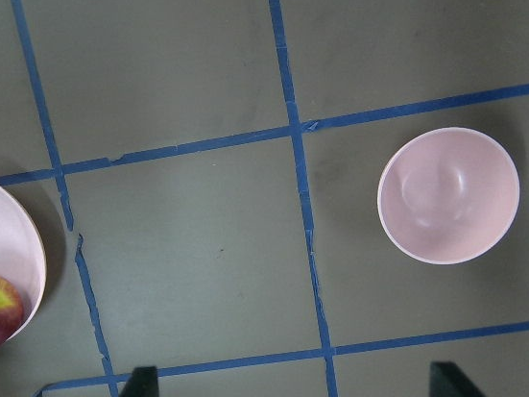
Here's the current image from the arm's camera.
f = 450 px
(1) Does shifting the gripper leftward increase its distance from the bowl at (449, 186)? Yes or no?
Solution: Yes.
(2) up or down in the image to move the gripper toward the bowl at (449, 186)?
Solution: Up.
